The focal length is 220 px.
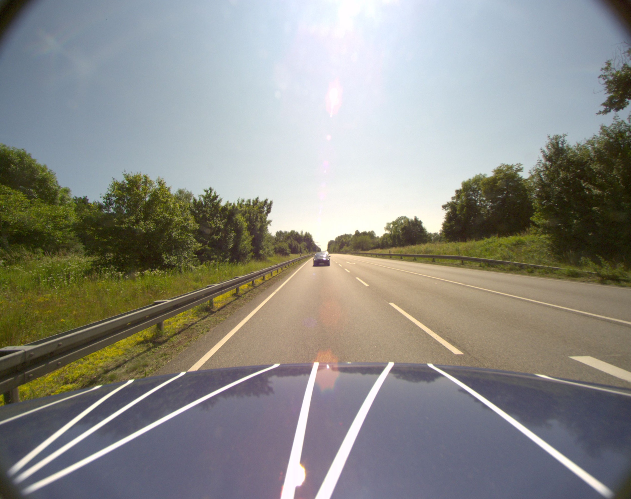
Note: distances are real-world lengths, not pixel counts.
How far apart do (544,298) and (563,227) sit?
959 centimetres

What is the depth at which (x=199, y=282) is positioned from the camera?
426 inches

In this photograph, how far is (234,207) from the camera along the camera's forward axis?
55.2 feet

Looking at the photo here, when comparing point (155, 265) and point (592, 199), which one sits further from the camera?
point (592, 199)

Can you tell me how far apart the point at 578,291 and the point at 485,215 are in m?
29.0

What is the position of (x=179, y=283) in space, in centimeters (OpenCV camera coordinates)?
(-617, 139, 993)

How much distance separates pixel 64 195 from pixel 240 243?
17.6m

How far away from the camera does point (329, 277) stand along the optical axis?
13133 mm

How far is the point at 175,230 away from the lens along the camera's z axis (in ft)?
38.9

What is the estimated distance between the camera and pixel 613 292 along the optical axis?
6977 millimetres

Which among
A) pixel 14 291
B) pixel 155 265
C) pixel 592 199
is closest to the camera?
pixel 14 291

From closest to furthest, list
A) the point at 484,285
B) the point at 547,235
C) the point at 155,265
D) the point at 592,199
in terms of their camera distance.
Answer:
the point at 484,285, the point at 155,265, the point at 592,199, the point at 547,235

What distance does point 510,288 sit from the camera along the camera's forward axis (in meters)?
8.10

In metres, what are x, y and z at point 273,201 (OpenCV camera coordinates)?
(-5.09, -5.87, 26.08)

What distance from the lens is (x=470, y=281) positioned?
9853 millimetres

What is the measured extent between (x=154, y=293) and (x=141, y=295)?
69 centimetres

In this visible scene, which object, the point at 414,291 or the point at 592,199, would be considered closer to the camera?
the point at 414,291

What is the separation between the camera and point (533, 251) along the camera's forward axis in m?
14.5

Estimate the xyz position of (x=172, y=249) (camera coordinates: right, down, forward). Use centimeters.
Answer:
(-734, -11, 1131)

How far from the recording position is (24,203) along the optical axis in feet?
38.5

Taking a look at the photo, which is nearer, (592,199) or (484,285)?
(484,285)

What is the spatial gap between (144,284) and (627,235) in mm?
19807

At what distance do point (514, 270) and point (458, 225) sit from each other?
28.7 m
